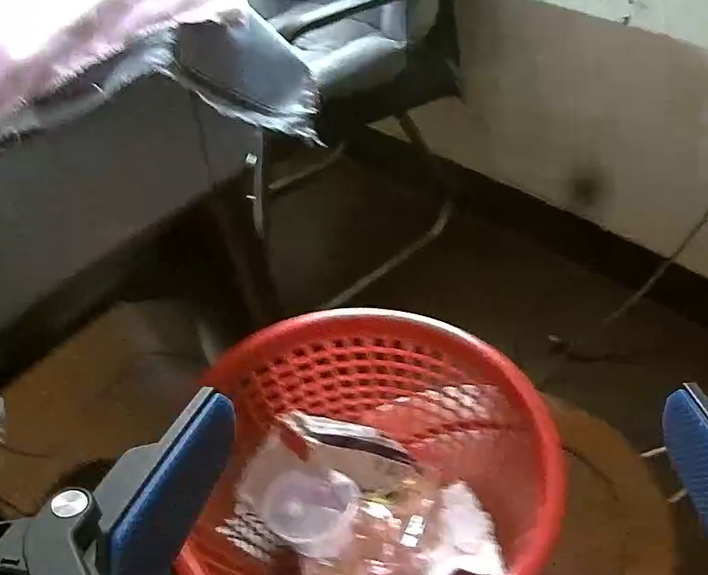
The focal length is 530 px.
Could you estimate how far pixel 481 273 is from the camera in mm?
1118

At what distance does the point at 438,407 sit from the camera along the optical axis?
0.333 m

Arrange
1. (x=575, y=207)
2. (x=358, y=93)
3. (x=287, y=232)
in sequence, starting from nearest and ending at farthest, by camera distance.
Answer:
(x=358, y=93), (x=575, y=207), (x=287, y=232)

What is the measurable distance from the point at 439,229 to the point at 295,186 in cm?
42.2

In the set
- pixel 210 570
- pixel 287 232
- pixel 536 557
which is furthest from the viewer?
pixel 287 232

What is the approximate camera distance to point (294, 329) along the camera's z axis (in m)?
0.321

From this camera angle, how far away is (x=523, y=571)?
0.665 feet

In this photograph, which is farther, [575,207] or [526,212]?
[526,212]

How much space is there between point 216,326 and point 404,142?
99.7 cm

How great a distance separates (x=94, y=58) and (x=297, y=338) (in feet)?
0.643

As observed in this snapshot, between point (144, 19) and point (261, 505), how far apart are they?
28.7cm

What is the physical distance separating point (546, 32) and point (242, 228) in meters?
0.772

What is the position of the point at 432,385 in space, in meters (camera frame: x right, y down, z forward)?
(0.048, 0.062, 0.328)

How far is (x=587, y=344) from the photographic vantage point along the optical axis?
95.5 centimetres

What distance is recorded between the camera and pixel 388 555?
0.277m

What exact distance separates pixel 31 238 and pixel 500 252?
1.047 metres

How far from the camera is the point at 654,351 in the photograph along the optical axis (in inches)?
35.89

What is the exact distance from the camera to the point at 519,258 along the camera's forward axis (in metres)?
1.132

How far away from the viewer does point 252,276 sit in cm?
38.3

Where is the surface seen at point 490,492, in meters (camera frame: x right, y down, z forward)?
(0.080, 0.129, 0.307)

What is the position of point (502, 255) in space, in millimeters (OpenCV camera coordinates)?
(325, -68, 1143)

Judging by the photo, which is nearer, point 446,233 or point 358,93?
point 358,93

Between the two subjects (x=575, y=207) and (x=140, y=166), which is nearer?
(x=140, y=166)
